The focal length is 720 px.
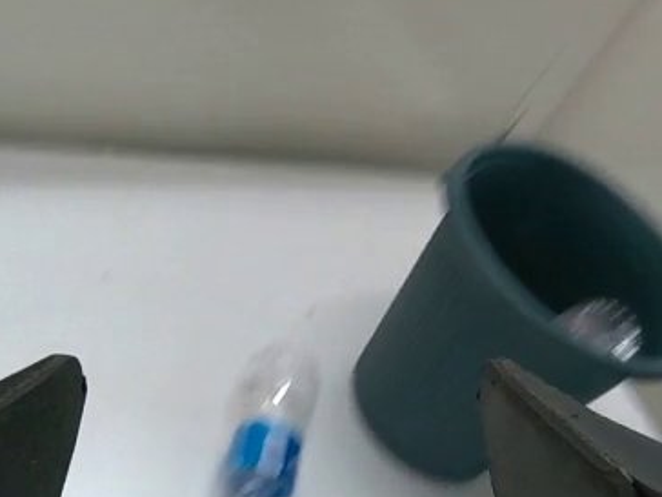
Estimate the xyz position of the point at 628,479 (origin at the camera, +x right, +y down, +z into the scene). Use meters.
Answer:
(0.035, 0.027, 0.082)

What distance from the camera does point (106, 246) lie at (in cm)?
67.1

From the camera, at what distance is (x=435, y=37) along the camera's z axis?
32.71 inches

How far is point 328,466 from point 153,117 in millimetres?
415

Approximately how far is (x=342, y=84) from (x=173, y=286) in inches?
12.76

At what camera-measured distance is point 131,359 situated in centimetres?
60.1

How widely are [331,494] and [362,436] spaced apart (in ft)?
0.230

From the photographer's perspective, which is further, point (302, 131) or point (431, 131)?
point (431, 131)

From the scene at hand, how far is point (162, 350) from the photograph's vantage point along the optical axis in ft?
2.031

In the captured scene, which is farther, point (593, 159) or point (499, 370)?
point (593, 159)

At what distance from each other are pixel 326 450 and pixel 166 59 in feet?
1.359

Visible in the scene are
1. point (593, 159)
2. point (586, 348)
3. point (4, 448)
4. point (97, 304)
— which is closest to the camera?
point (4, 448)

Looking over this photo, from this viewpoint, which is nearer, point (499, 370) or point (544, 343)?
point (499, 370)

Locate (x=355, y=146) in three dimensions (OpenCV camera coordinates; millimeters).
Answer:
(31, -130, 935)

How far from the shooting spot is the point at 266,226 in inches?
30.72

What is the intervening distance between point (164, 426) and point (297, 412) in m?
0.109

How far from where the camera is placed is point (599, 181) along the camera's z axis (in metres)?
0.631

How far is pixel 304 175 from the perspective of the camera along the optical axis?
0.868 m

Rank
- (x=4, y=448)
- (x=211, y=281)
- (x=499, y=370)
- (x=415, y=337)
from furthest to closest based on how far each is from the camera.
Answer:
1. (x=211, y=281)
2. (x=415, y=337)
3. (x=499, y=370)
4. (x=4, y=448)

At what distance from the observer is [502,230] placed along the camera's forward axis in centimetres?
66.6

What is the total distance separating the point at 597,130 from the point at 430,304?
52.2 centimetres

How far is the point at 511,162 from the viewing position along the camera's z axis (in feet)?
2.028

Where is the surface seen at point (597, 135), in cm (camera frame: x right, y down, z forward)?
(34.6, -14.5, 95.0)
